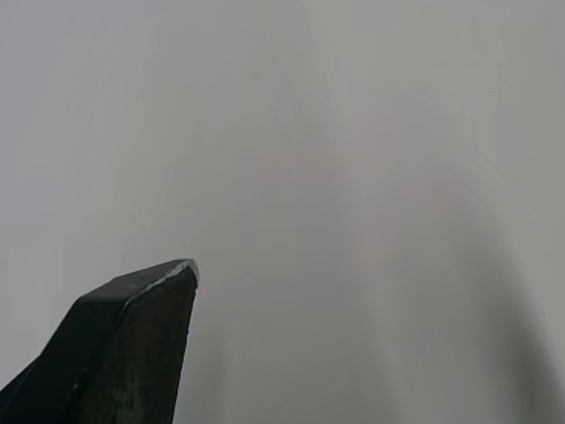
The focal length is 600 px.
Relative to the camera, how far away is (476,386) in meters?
0.125

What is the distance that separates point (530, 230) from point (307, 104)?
0.228 ft

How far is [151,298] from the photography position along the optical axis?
0.268 feet

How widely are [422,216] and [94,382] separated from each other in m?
0.098

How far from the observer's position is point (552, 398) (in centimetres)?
12.0

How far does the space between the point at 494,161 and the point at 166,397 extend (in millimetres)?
100

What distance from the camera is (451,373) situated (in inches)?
5.01

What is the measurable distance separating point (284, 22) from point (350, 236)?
0.244ft

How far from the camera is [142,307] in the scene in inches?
3.10

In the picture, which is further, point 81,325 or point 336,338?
point 336,338

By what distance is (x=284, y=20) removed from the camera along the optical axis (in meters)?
0.182

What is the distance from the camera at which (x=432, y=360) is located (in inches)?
5.09

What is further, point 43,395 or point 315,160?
point 315,160

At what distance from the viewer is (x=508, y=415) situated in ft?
0.396

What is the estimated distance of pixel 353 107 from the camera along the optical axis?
0.536 ft

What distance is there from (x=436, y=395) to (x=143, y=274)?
70mm

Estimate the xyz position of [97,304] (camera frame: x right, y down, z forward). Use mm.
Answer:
(-23, 12, 77)

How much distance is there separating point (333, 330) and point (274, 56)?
84mm

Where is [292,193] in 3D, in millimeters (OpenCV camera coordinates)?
(3, -5, 155)

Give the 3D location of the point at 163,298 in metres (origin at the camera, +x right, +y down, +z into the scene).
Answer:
(-0.017, 0.012, 0.086)
